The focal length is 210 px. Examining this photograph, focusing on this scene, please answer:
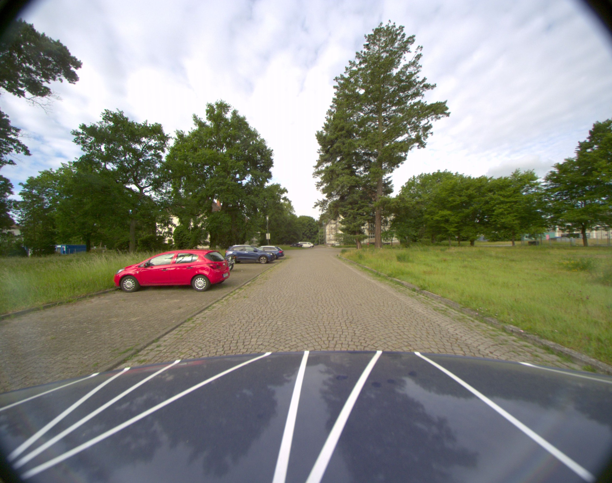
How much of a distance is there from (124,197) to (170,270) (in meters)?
20.6

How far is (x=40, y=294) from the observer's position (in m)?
6.34

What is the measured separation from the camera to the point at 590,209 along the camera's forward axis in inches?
698

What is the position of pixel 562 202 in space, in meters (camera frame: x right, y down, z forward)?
(24.66, -4.03, 20.80)

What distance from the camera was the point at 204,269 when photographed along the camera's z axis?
7558mm

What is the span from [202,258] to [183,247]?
51.9 meters

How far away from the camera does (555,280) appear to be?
8057mm

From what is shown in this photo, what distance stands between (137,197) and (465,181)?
45.9m

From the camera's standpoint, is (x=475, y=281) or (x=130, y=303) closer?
(x=130, y=303)

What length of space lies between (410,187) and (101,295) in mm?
56985

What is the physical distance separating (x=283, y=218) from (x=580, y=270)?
6675 centimetres

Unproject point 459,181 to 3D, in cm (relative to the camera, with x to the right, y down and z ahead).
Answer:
(2368, -979, 3351)

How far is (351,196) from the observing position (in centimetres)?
2847

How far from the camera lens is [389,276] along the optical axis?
9329 mm

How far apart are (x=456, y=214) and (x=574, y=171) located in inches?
478

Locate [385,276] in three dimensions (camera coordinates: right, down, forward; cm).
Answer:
(362, 150, 996)

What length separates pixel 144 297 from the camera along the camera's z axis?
745cm

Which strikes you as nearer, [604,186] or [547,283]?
[547,283]

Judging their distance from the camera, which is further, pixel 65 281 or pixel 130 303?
pixel 65 281

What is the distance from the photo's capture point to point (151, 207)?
87.8 feet

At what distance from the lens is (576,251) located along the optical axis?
58.9ft

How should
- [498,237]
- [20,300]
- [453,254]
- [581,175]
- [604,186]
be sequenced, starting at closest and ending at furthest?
[20,300] → [453,254] → [604,186] → [581,175] → [498,237]

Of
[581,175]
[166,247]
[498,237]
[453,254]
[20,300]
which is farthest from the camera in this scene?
[498,237]
